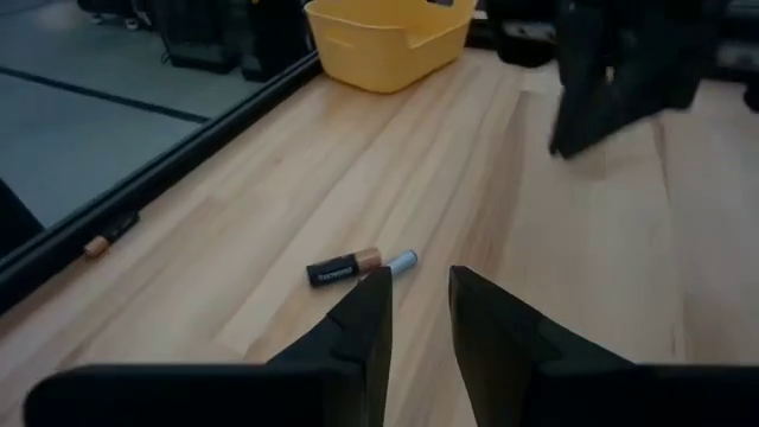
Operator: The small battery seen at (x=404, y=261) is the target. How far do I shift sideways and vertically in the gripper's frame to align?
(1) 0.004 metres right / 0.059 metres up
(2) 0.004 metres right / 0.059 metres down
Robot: 2
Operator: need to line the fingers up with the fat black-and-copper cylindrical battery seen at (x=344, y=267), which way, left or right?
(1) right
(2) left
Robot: 2
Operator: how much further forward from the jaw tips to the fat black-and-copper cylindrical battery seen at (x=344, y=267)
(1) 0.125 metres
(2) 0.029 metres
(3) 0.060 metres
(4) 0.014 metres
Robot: 1
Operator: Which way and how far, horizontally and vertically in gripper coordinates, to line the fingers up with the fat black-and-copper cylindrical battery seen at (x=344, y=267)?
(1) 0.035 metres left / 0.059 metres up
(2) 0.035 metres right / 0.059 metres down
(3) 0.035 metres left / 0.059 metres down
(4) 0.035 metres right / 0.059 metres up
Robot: 3
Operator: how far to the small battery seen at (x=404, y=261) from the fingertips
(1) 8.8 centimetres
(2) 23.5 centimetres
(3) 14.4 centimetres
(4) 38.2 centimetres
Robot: 3
